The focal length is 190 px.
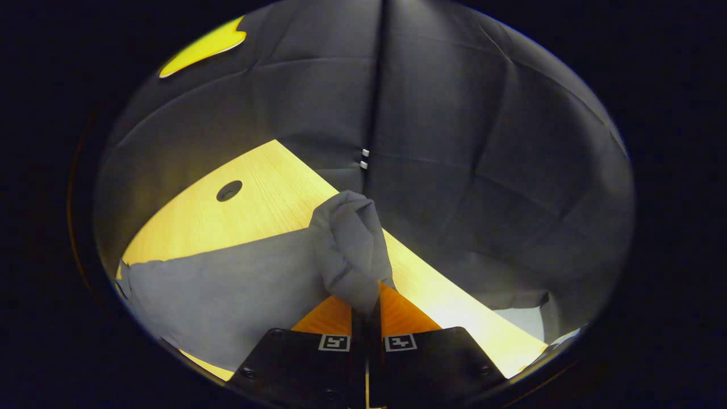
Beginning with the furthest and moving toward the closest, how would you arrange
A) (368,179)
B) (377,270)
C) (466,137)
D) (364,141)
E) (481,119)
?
(368,179), (364,141), (466,137), (481,119), (377,270)

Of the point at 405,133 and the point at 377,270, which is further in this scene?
the point at 405,133

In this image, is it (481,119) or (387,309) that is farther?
(481,119)

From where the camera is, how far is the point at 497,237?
0.460m

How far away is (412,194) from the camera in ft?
1.861

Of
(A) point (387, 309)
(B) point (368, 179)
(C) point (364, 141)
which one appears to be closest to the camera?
(A) point (387, 309)

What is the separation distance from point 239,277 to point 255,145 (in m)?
0.372

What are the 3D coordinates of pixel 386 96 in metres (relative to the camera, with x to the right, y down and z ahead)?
(0.060, -0.342, 0.401)

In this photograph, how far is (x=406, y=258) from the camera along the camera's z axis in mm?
180

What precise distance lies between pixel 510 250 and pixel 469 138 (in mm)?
417

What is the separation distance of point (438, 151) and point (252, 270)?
493 millimetres

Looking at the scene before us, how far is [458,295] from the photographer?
14.3cm

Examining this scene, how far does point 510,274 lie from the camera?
439mm

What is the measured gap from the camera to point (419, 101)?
1.215 ft

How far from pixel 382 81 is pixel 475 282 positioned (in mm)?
792

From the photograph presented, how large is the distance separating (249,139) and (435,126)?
46.4cm

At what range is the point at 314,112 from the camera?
402 mm

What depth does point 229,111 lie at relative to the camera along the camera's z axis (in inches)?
9.84

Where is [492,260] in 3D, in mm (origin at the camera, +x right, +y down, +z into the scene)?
(434, 197, 485)

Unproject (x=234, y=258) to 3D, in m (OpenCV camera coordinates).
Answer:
(-0.149, 0.064, 0.164)

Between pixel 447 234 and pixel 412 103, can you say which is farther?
pixel 447 234

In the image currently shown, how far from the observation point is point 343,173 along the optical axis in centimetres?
60.4

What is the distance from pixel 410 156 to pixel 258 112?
42.2cm
